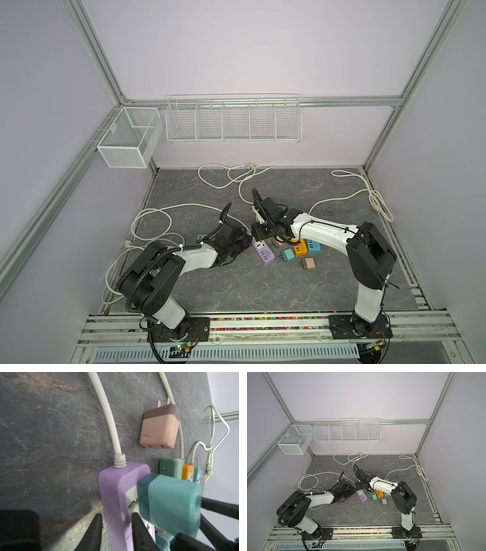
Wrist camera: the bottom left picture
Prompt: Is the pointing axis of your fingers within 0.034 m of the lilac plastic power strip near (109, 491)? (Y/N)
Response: Y

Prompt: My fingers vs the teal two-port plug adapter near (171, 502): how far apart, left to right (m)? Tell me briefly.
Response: Probably 0.042 m to the right.

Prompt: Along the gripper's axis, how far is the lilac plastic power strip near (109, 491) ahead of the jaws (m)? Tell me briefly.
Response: 0.011 m ahead.

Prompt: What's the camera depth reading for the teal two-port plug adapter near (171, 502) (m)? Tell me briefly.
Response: 0.076 m or so.

